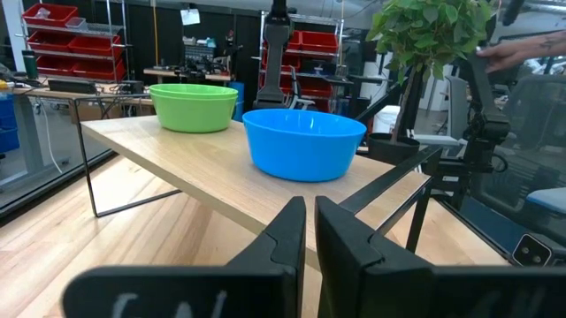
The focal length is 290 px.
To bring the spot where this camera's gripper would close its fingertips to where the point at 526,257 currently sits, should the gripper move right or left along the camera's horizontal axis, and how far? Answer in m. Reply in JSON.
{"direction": "right", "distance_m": 0.318}

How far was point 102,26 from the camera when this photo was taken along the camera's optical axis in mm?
4228

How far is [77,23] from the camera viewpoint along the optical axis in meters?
4.079

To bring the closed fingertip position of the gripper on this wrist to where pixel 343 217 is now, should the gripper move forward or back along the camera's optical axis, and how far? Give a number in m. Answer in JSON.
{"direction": "back", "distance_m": 0.024}

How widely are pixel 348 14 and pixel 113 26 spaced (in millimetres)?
3570

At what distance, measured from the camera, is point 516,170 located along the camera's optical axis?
1317mm

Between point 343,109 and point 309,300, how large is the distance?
4192 millimetres

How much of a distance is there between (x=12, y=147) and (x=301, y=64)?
3704 millimetres

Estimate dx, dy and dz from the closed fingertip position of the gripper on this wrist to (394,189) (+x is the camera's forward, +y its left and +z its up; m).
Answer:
(0.140, -0.086, -0.005)

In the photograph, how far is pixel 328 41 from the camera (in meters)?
4.468

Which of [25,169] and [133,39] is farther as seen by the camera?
[133,39]

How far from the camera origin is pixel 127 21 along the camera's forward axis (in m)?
4.329

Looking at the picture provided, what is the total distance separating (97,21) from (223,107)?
5.146 m

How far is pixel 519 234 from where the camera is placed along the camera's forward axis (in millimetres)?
1072

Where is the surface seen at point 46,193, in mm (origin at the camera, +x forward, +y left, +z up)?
(493, 416, -54)

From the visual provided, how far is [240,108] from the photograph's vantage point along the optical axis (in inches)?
169.49

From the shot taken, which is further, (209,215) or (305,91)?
(305,91)

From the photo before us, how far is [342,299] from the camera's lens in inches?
2.91

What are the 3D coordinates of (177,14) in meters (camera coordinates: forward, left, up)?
(4.447, 1.691, 2.309)

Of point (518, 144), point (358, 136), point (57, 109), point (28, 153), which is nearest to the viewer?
point (358, 136)

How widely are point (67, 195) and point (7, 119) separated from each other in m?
3.105

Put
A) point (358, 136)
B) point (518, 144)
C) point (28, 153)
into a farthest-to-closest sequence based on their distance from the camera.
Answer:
point (28, 153), point (518, 144), point (358, 136)

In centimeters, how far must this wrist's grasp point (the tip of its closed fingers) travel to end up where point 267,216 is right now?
8.7

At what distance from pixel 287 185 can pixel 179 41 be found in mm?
4958

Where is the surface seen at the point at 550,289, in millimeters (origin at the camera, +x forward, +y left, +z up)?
(34, -32, -15)

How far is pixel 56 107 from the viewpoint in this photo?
11.768 feet

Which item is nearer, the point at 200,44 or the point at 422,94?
the point at 422,94
